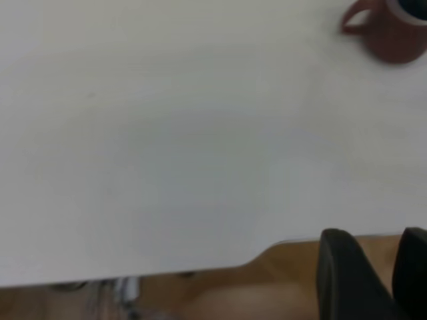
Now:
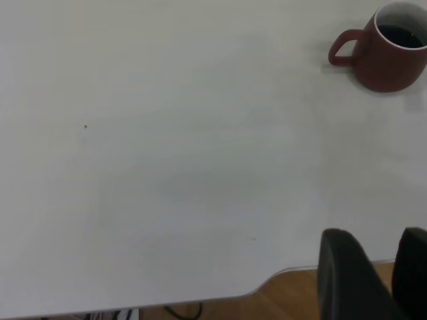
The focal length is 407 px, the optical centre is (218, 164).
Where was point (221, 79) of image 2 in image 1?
[227, 45]
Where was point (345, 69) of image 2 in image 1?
[356, 37]
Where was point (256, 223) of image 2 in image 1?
[257, 195]
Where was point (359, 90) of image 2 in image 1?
[368, 61]
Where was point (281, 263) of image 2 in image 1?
[279, 234]
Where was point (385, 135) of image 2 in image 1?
[390, 109]
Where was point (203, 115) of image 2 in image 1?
[208, 82]
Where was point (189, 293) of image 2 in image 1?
[190, 260]
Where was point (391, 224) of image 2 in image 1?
[390, 199]
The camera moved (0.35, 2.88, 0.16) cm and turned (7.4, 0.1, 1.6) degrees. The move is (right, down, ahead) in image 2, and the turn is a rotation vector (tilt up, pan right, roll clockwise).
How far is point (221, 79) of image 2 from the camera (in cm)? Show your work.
Same point in image 1: (227, 45)
Lens distortion: small
Without the rotation = (227, 45) rotated by (-7.4, -0.1, -1.6) degrees = (224, 100)
Shift in y = 100 - 79 = 21 px
Pixels from centre = 100 - 164 = -64 px
Depth = (focal length * move down - pixels from centre * move ahead) / shift = (407 * 2.88 - (-64) * 0.16) / 21 = (1172.16 - (-10.24)) / 21 = 1182.4 / 21 = 56.3 cm
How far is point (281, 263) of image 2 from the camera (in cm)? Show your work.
Same point in image 1: (279, 234)
Lens distortion: small
Without the rotation = (279, 234) rotated by (-7.4, -0.1, -1.6) degrees = (283, 288)
Shift in y = 288 - 263 = 25 px
Pixels from centre = 288 - 164 = 124 px
Depth = (focal length * move down - pixels from centre * move ahead) / shift = (407 * 2.88 - 124 * 0.16) / 25 = (1172.16 - 19.84) / 25 = 1152.32 / 25 = 46.1 cm
